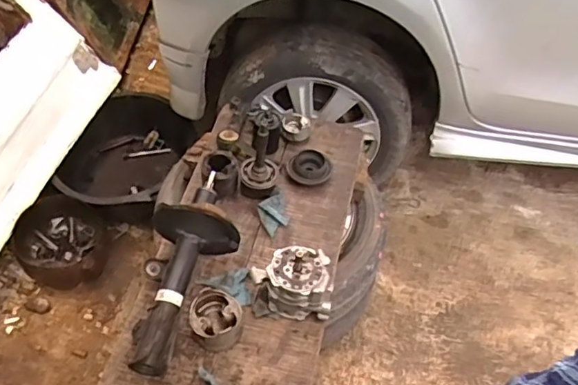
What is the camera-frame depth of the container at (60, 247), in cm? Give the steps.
Opposite edges: (11, 241), (110, 241)
True size across the view ~ 28.7 cm
Size in the image = 110 - 11 = 99 px
Focal length ~ 540 px
Depth = focal length * true size / size in the image = 540 * 28.7 / 99 = 156.5 cm
